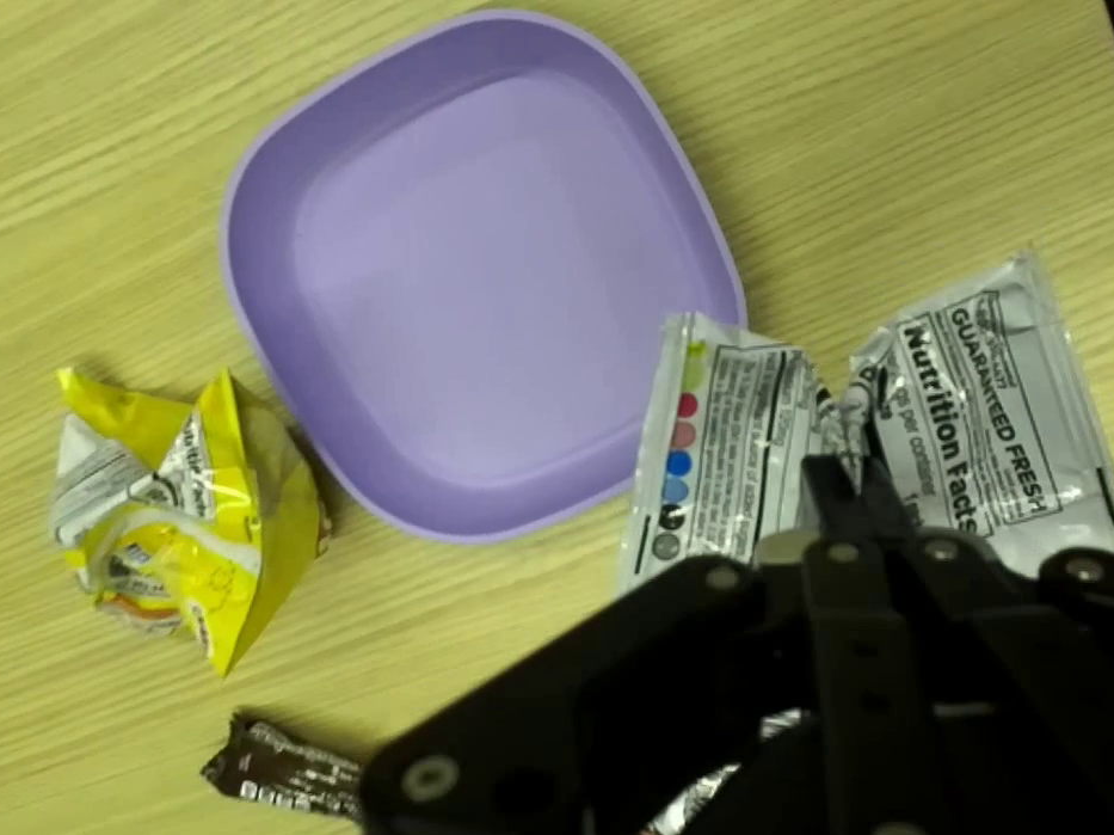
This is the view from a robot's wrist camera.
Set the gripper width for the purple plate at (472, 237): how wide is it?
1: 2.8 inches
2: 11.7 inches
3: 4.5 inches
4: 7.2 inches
4: 7.2 inches
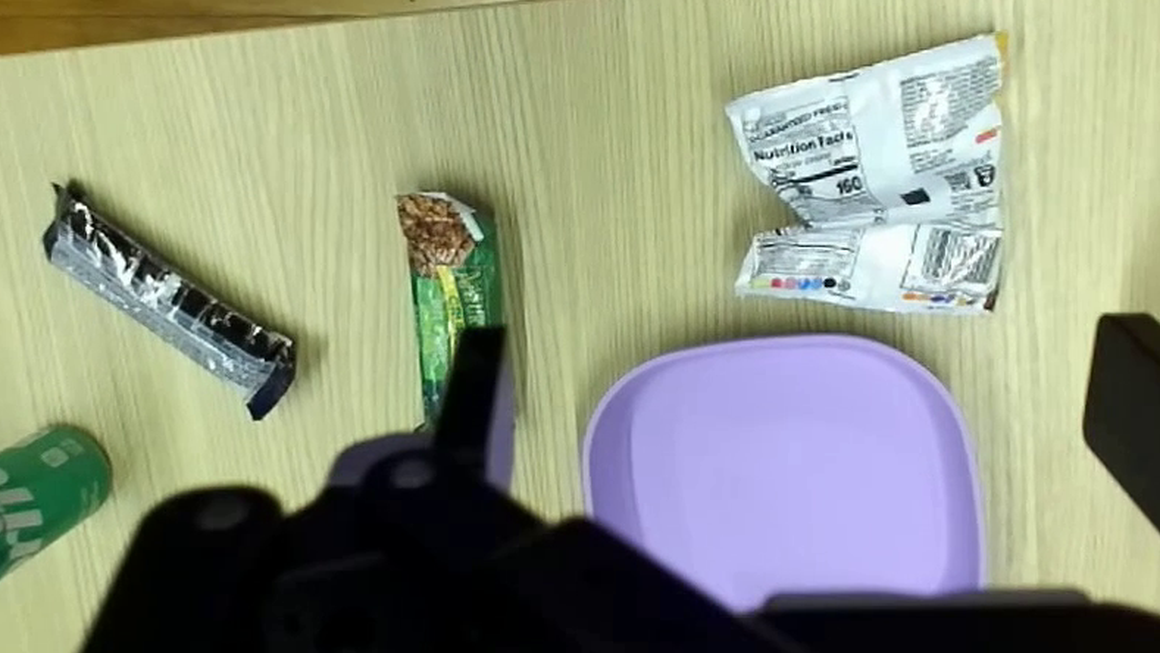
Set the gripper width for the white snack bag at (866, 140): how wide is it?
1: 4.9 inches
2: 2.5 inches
2: 2.5 inches
